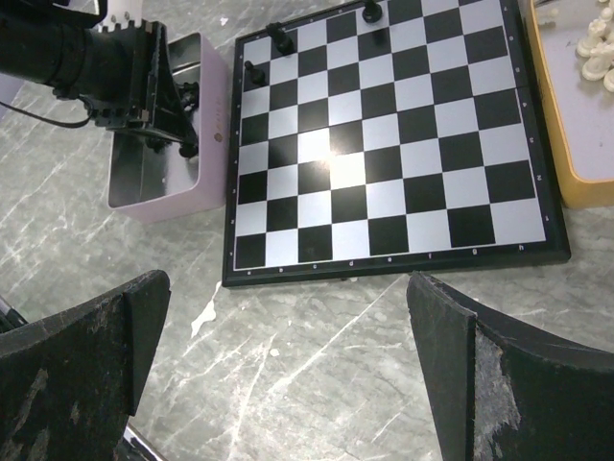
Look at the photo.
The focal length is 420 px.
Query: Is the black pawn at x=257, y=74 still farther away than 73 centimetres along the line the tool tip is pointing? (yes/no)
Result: no
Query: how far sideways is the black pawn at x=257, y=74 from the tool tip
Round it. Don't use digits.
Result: left: four centimetres
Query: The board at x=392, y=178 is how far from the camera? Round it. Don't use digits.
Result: thirty-five centimetres
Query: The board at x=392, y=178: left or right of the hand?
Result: right
